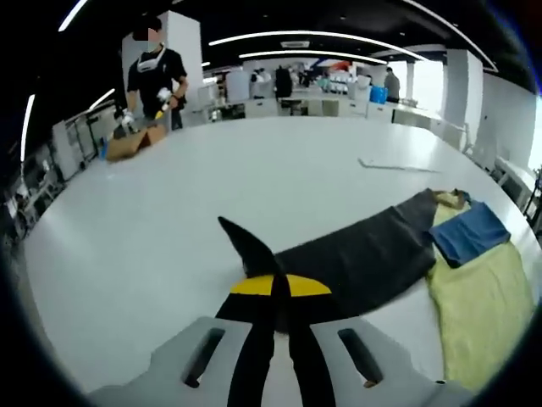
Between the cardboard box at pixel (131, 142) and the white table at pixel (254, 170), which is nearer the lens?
white table
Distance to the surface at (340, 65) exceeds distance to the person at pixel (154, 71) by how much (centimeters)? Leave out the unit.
381
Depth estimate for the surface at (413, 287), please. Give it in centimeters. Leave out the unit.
15
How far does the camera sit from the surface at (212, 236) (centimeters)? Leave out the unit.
25
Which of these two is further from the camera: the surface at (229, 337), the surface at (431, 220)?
surface at (431, 220)
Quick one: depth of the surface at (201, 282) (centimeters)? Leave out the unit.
19
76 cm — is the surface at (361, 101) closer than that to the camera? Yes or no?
No.
